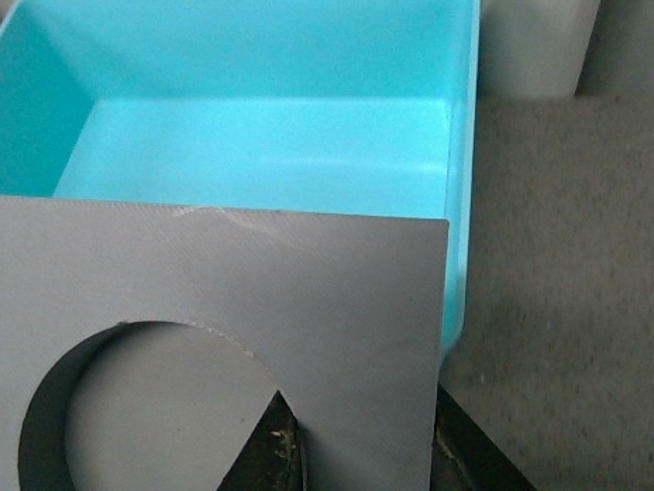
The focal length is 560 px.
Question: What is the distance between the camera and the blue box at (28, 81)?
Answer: ~40.6 centimeters

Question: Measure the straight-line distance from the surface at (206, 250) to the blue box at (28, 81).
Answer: ~39.7 centimeters

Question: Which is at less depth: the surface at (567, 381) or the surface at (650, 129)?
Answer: The surface at (567, 381)

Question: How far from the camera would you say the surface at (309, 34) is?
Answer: ~38.9 centimeters

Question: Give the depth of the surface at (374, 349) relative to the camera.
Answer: ~8.2 centimeters

